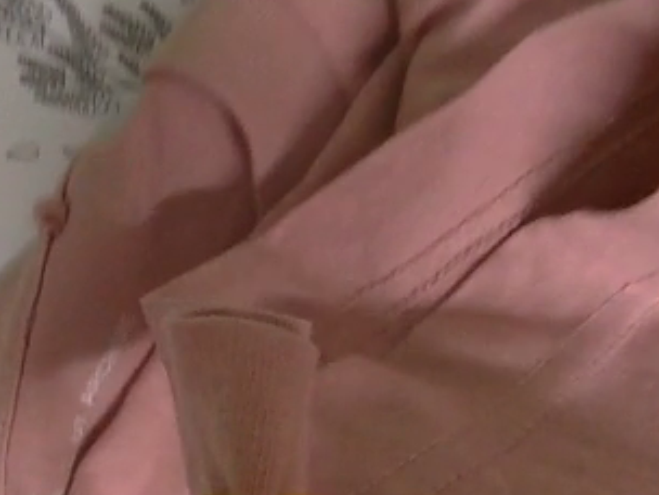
1. Would you say the spot at <339, 437> lies more than 10 inches from where the camera is?
no
2. Distance of the spot at <532, 305> relative to the spot at <339, 437>? Round it.
2 inches
3. How distant is the spot at <575, 146> from the spot at <157, 46>? Round it.
3 inches
4. Quick one: depth of the spot at <517, 268>? Round it.
6 inches
5. How far from the camera would you say the spot at <634, 328> is? Round it.
7 inches
